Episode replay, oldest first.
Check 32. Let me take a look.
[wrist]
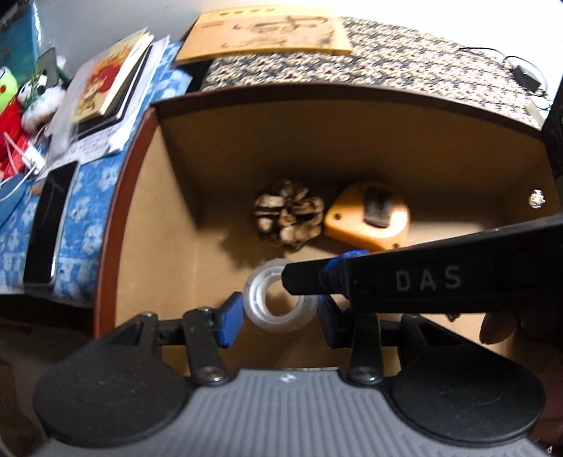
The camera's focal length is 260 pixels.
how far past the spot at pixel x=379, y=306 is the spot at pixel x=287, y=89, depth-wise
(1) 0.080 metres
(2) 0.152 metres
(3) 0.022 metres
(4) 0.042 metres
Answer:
4
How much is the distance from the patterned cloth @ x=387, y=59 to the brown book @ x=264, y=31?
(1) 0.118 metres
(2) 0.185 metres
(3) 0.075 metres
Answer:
2
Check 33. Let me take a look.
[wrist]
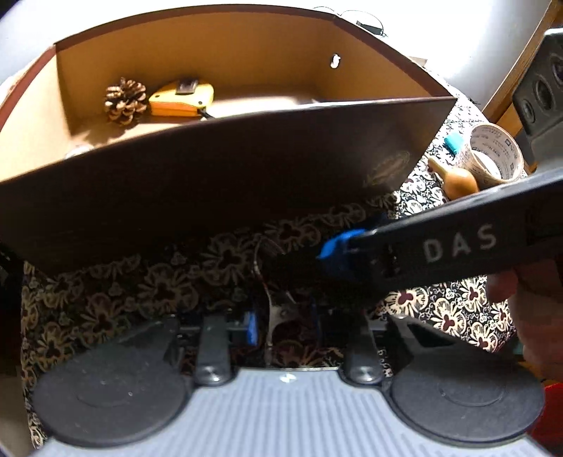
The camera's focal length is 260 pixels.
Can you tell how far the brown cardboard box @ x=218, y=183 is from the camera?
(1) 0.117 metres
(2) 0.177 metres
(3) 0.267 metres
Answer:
1
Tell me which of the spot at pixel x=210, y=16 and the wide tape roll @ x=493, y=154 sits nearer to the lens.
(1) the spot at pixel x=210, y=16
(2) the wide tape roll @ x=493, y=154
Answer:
1
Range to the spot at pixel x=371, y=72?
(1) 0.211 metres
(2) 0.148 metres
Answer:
1
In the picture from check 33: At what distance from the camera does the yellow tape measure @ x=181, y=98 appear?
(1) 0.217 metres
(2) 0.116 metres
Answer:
1
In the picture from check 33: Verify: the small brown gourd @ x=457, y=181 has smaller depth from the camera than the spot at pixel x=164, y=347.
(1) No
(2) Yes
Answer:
1
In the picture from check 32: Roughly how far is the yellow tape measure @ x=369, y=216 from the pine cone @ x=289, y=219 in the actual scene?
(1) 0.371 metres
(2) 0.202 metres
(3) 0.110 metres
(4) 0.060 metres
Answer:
4
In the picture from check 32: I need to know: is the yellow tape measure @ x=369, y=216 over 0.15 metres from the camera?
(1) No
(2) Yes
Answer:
2
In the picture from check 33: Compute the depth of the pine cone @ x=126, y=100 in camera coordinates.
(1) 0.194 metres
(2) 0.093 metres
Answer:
1
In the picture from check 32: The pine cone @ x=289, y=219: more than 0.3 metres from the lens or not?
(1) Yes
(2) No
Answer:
2
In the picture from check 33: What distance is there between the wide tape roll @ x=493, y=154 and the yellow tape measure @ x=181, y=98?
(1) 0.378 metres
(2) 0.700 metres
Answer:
1
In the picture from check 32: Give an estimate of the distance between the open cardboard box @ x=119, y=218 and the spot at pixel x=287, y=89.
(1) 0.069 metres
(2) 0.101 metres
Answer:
2
